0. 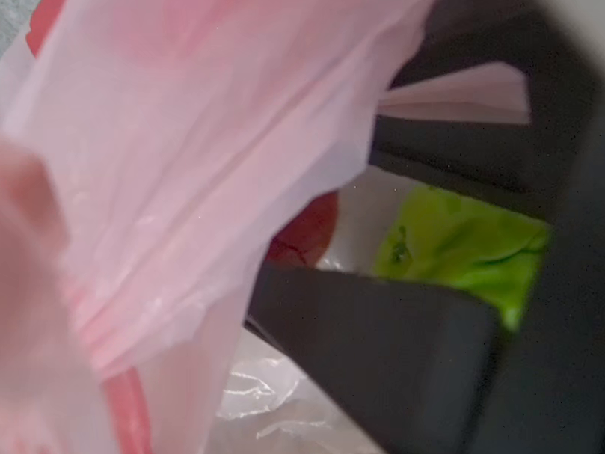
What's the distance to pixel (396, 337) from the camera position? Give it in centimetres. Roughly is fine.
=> around 8 cm
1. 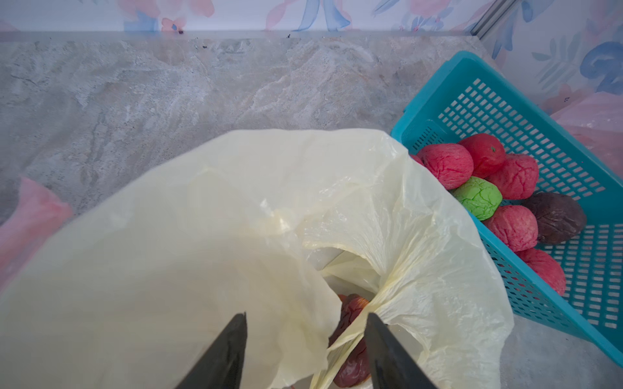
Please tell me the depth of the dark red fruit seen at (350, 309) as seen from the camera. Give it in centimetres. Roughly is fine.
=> around 24 cm
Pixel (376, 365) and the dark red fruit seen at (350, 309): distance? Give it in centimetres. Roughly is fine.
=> around 17 cm
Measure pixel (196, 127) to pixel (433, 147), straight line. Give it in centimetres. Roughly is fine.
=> around 34 cm
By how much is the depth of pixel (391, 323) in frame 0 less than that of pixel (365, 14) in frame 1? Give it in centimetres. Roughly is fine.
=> 39 cm
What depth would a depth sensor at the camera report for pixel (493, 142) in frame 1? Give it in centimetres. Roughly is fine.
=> around 34 cm
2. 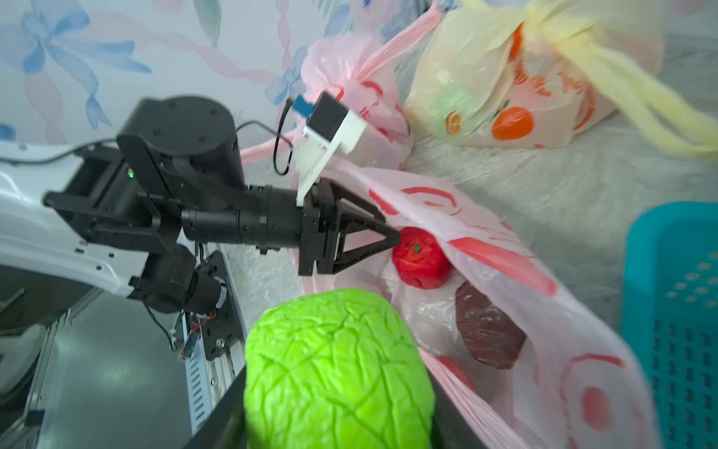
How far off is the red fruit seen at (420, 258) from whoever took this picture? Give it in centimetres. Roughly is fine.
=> around 28 cm
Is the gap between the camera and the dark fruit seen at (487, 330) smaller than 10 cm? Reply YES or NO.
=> NO
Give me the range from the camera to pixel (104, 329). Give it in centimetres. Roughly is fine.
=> around 57 cm
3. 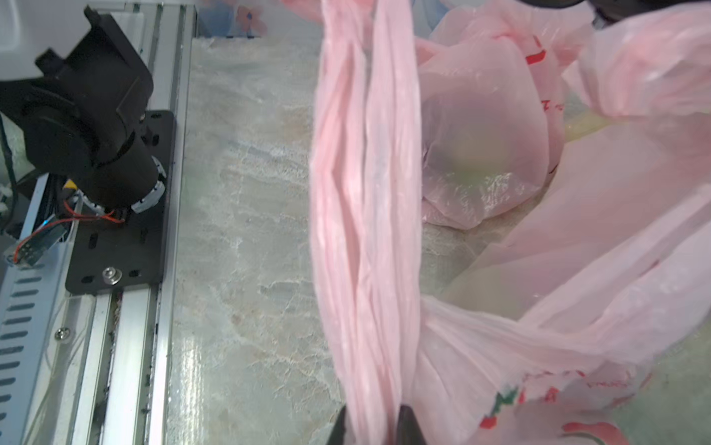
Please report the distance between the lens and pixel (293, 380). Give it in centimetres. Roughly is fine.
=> around 28 cm
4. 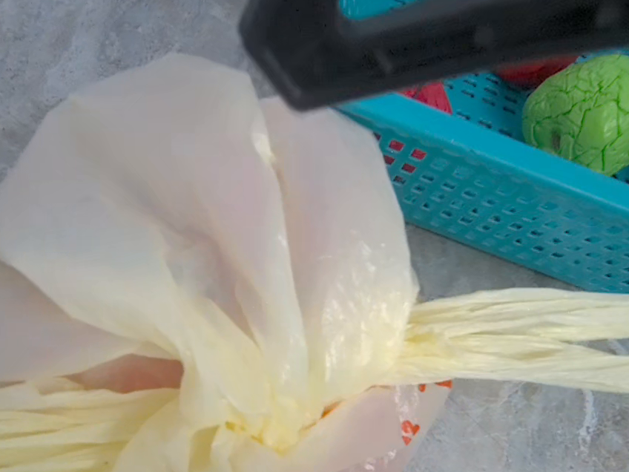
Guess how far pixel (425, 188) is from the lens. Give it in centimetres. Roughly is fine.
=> around 25 cm
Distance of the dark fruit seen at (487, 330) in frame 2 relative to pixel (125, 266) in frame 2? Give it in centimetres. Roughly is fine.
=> around 42 cm
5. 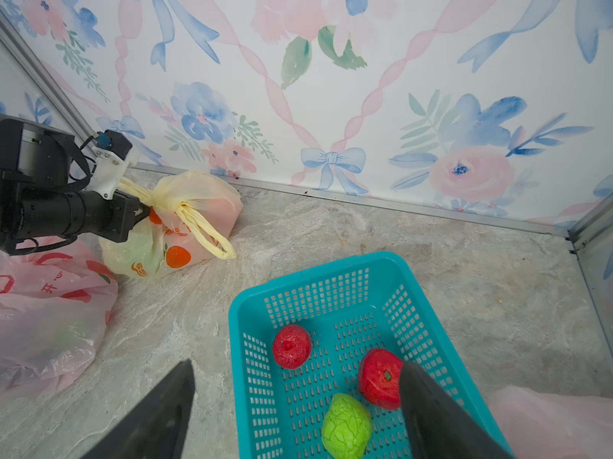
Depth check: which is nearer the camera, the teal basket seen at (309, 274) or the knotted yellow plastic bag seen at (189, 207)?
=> the teal basket
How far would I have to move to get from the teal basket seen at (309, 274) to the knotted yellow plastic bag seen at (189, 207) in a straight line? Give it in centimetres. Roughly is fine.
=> around 25 cm
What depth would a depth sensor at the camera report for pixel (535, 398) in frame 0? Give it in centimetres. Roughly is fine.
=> around 7 cm
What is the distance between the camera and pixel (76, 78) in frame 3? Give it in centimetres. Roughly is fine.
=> around 23 cm
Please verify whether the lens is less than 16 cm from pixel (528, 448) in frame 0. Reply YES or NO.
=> YES
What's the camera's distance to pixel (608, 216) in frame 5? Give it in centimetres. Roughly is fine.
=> around 46 cm
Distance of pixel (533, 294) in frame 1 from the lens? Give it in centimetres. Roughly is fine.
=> around 25 cm
